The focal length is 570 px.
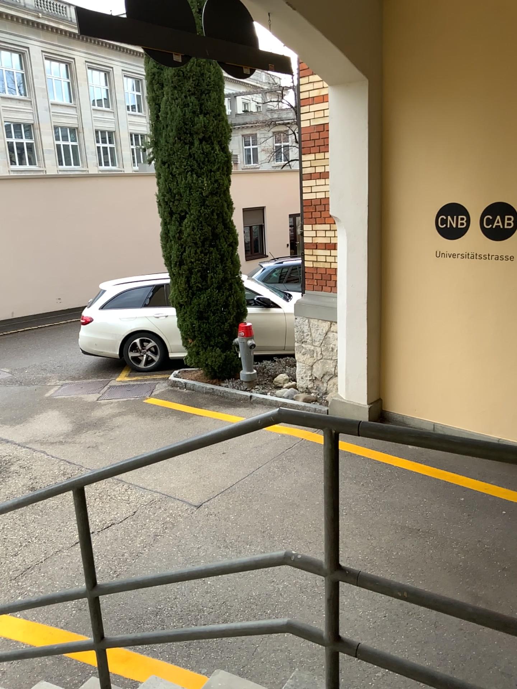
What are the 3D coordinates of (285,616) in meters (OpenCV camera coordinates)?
(0.16, 1.57, 3.21)

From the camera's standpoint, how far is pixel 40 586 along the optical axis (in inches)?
146

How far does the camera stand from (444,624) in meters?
3.28

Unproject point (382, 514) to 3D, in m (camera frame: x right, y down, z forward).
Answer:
(0.95, 1.34, 4.33)

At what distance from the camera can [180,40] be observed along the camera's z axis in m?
3.78

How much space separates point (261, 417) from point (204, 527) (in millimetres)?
2902

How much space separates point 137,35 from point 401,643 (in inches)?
152

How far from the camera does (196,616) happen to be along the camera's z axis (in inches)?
130

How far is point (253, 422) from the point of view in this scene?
1.68m

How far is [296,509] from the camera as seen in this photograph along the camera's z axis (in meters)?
4.45

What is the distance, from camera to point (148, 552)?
3986mm

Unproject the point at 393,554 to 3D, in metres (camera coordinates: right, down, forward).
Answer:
(0.91, 1.46, 3.84)

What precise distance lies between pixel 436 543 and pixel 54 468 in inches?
120

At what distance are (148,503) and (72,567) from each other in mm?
855

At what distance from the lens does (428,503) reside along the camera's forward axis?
175 inches

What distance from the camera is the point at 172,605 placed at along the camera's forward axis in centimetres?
338

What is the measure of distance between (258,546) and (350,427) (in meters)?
2.80
